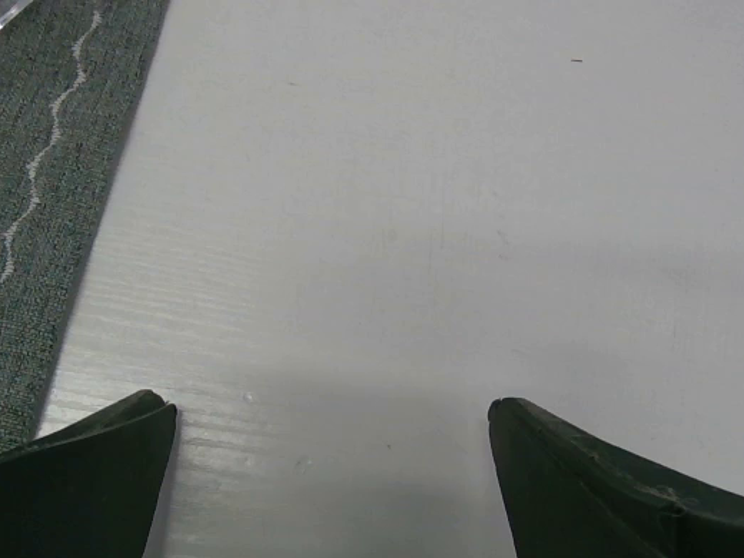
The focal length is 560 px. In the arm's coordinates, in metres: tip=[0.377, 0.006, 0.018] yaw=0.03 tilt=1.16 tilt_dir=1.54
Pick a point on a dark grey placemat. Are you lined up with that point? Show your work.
Dark grey placemat: pixel (6, 128)
Where the gripper would land if it went straight down: (324, 414)
Error right in the picture ≈ -0.099 m
Error up in the picture ≈ 0.084 m
Picture right, in the arm's axes = (cos(yaw), sin(yaw)) = (cos(0.03), sin(0.03)) = (1.000, 0.030)
Picture up, in the arm's axes = (-sin(yaw), cos(yaw)) = (-0.030, 1.000)
Move = error right × picture right + error up × picture up = -0.099 × (1.000, 0.030) + 0.084 × (-0.030, 1.000) = (-0.102, 0.081) m
Goal = tip + move = (0.377, 0.006) + (-0.102, 0.081) = (0.275, 0.087) m
Distance to move = √((-0.102)² + 0.081²) = 0.130 m
Lined up (within 0.02 m)? 0.130 ≥ 0.02, so no
